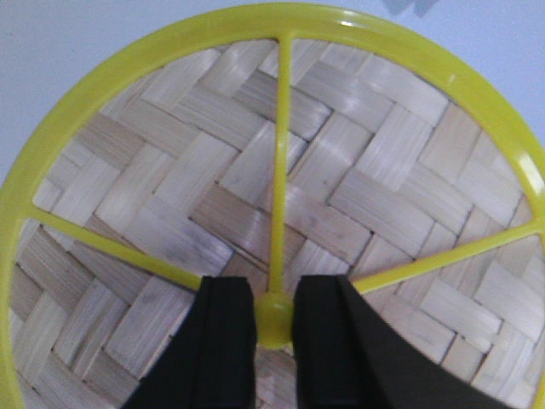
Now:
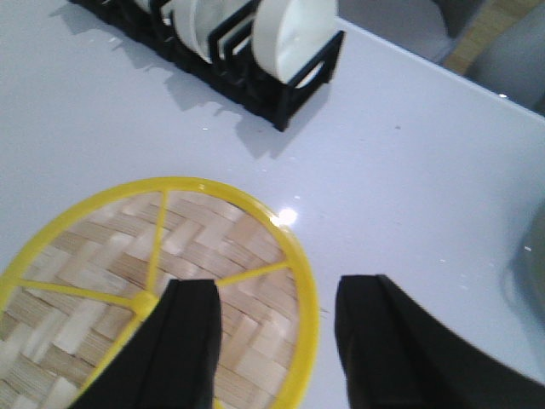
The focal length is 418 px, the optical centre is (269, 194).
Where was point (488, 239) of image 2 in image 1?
out of view
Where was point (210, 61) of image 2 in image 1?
out of view
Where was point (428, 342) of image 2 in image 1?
on the gripper
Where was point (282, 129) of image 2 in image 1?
out of view
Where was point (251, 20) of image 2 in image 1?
out of view
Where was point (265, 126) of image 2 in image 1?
out of view
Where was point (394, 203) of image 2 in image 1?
out of view
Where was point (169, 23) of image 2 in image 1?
out of view
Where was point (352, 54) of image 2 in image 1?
out of view
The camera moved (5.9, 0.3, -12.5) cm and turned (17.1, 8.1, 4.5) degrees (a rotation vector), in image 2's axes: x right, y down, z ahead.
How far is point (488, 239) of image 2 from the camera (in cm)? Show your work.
Same point in image 1: out of view, so can't triangulate
Estimated depth ≈ 47.2 cm
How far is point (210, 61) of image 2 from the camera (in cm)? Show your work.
Same point in image 1: out of view, so can't triangulate
Estimated depth ≈ 51.8 cm
